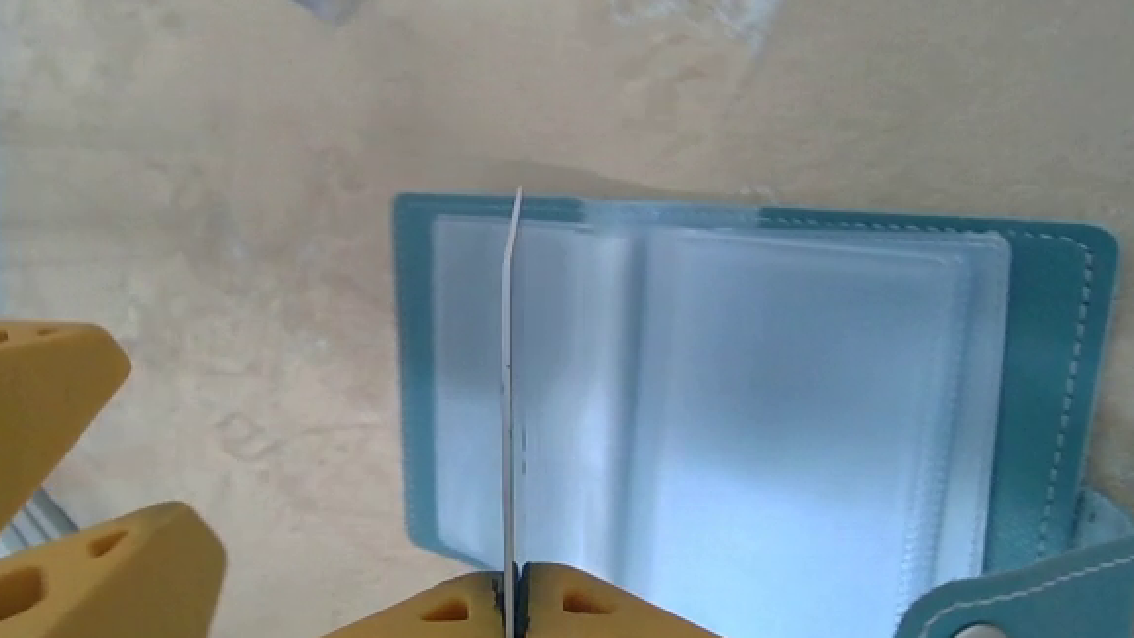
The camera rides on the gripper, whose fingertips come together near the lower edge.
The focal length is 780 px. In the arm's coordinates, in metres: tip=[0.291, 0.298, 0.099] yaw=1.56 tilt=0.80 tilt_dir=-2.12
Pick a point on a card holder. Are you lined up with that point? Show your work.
Card holder: at (1032, 607)
Spot straight below the gripper: (788, 473)
Error right in the picture ≈ 0.045 m
Error up in the picture ≈ -0.005 m
Picture right, in the arm's axes = (cos(yaw), sin(yaw)) = (cos(1.56), sin(1.56)) = (0.011, 1.000)
Picture up, in the arm's axes = (-sin(yaw), cos(yaw)) = (-1.000, 0.011)
Move = error right × picture right + error up × picture up = 0.045 × (0.011, 1.000) + (-0.005) × (-1.000, 0.011) = (0.005, 0.045) m
Target = tip + move = (0.291, 0.298) + (0.005, 0.045) = (0.296, 0.343) m
Distance to move = √(0.005² + 0.045²) = 0.045 m
Lined up (within 0.02 m)? 0.045 ≥ 0.02, so no
